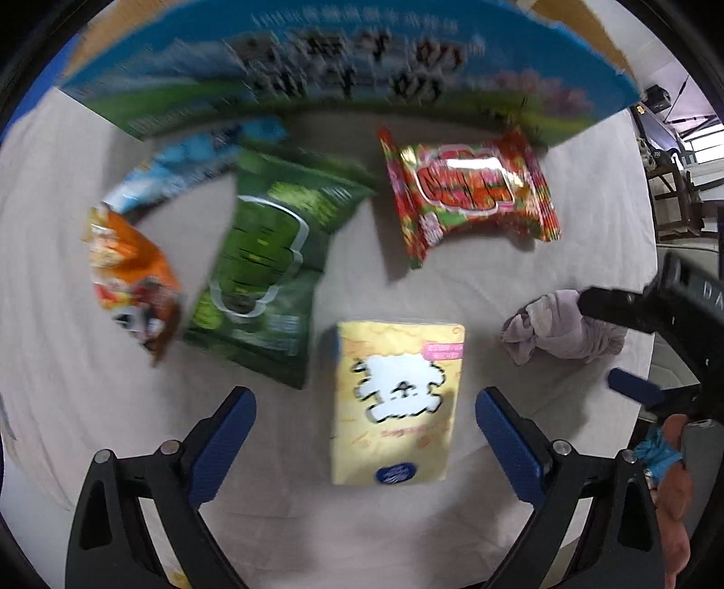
From the viewpoint of this photo, the green packet @ column 267, row 267 is 15.9 centimetres away.
Looking through the camera, the red packet @ column 471, row 190 is about 16.1 centimetres away.
In this image, the depth of the blue wrapper @ column 190, row 170 is roughly 16.0 centimetres.
The point at column 349, row 400 lies at roughly 15.4 centimetres from the camera.
The z-distance from the camera to the point at column 415, row 233 is 16.7 centimetres.
In camera coordinates, the point at column 302, row 434 has a depth of 19.4 centimetres.
From the viewpoint of this photo, the point at column 513, row 296 is 19.9 centimetres away.
